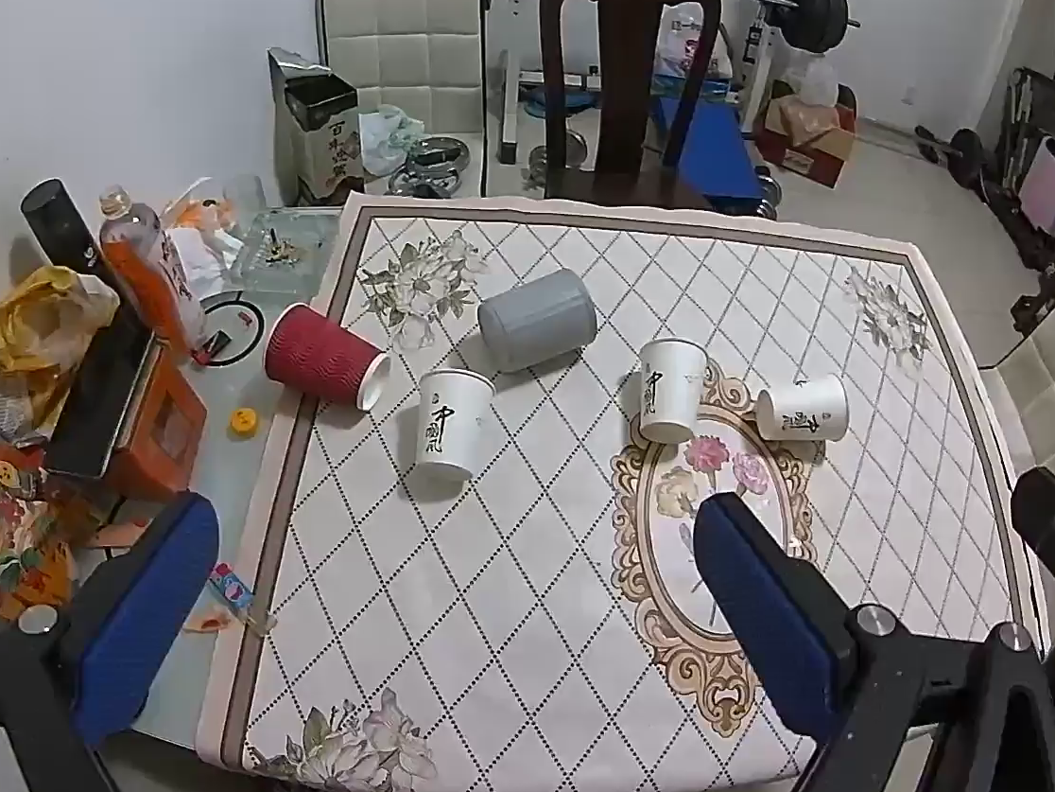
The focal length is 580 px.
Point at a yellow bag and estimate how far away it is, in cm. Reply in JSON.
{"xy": [37, 338], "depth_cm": 45.4}
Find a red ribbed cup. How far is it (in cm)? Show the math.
Pixel: (322, 357)
Opposite edges: (309, 396), (343, 326)
Span in pixels = sqrt((343 - 309)**2 + (396 - 326)**2) = 78 px
True span ~ 7.9 cm
Depth = focal length * true span / span in pixels = 580 * 7.9 / 78 = 58.7 cm
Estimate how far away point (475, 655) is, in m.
0.44
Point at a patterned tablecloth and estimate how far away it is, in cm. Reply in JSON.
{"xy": [448, 584], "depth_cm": 47.9}
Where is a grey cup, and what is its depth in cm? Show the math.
Pixel: (538, 319)
Opposite edges: (484, 343), (593, 301)
Span in pixels = sqrt((593 - 484)**2 + (343 - 301)**2) = 117 px
True span ~ 11.9 cm
Depth = focal length * true span / span in pixels = 580 * 11.9 / 117 = 59.0 cm
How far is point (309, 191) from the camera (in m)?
1.25
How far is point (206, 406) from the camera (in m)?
0.61
